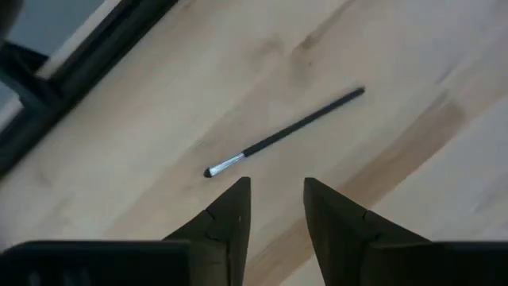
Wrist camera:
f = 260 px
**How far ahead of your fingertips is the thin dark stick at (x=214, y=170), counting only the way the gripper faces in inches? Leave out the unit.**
3.5

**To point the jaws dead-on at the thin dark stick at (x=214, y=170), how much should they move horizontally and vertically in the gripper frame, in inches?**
1.7 to the left, 1.3 down

